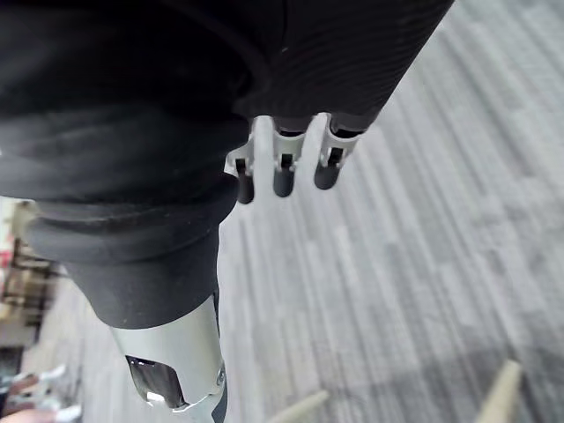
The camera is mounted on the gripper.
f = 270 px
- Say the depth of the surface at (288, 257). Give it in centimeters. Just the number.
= 92.7
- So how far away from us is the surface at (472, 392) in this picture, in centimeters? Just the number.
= 49.3
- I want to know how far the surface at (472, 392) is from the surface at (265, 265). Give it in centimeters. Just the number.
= 67.5
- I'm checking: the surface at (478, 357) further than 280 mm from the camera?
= Yes
